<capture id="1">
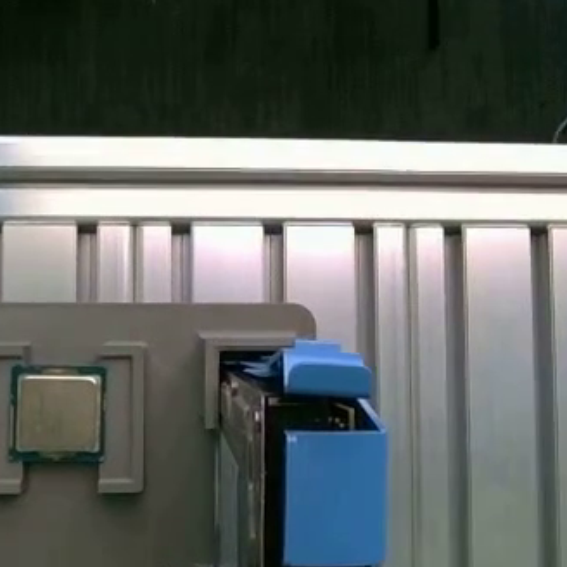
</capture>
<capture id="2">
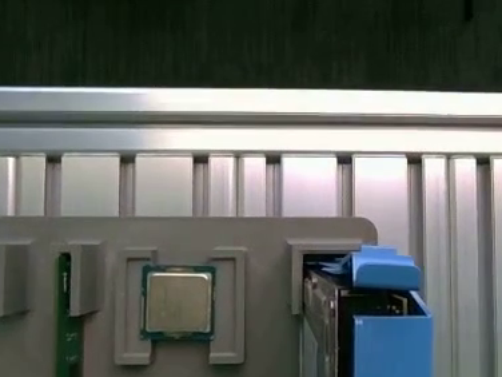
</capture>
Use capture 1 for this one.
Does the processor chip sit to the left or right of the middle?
left
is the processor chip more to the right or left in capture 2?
left
